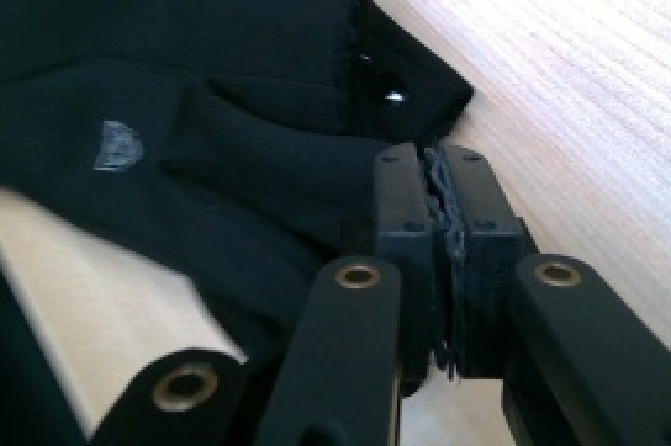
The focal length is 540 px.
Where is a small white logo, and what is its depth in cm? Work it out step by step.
Position in the image: (119, 156)
Edge pixels: (118, 121), (118, 171)
Size in the image = 171 - 121 = 50 px
Real size ≈ 1.6 cm
Depth = focal length × real size / size in the image = 540 × 1.6 / 50 = 17.3 cm
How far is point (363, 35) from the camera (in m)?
0.164
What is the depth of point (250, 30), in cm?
16.6
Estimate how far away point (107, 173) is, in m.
0.168
